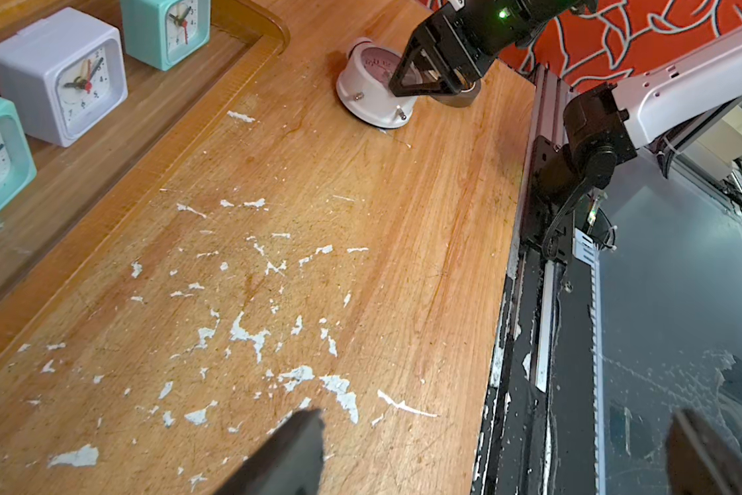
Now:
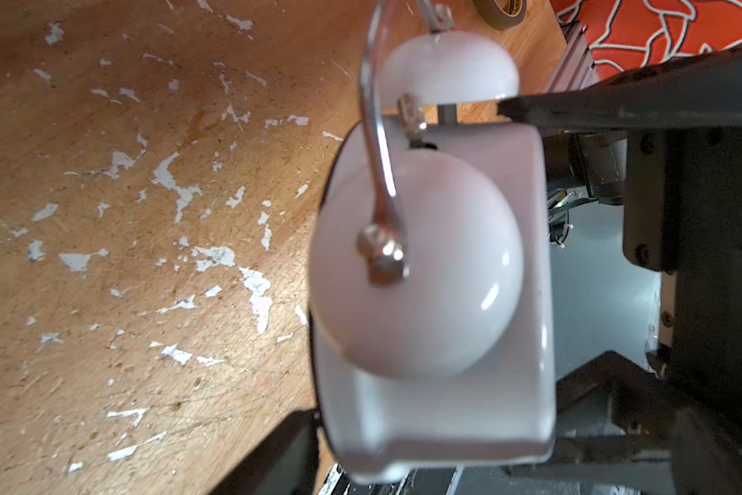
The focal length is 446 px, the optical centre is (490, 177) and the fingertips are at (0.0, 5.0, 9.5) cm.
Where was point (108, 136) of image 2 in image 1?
[191, 320]
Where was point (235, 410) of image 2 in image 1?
[358, 492]
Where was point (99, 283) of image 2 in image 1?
[218, 426]
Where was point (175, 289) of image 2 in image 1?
[275, 411]
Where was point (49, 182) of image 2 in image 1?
[163, 368]
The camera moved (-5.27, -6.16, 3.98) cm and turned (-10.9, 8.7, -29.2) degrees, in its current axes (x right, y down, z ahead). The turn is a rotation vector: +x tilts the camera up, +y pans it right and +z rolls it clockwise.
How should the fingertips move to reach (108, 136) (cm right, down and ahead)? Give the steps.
Match in image 1: (191, 320)
Lens distortion: small, but non-square pixels can throw off triangulation
Depth by eye ≈ 21.8 cm
Right of the camera = (x − centre x) × depth ÷ focal length = (108 − 490) × 21.8 ÷ 446 = -18.7 cm
Down from the camera = (y − centre y) × depth ÷ focal length = (136 − 177) × 21.8 ÷ 446 = -2.0 cm
Offset = (right, down, depth) − fingertips = (-18.7, -2.0, 21.8) − (0.0, 5.0, 9.5) = (-18.7, -7.0, 12.3) cm
Between the fingers? no
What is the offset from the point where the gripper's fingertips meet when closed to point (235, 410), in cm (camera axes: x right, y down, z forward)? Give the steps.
Match in image 1: (358, 492)
Lens distortion: small
With the camera's turn undone = (358, 492) rotated by (10.9, -8.7, 29.2) degrees = (181, 286)
Disparity in y = 286 − 410 = -124 px
Pixels from centre = 286 − 177 = 109 px
Depth = (focal length × move down − pixels from centre × move ahead) ÷ disparity = (446 × (-6.16) − 109 × 3.98) ÷ (-124) = (-2747.36 − 433.82) ÷ (-124) = -3181.18 ÷ (-124) = 25.7 cm
Right of the camera ≈ -14.7 cm
Down from the camera ≈ 12.5 cm
Offset = (right, down, depth) − fingertips = (-14.7, 12.5, 25.7) − (0.0, 5.0, 9.5) = (-14.7, 7.5, 16.2) cm
Between the fingers? no
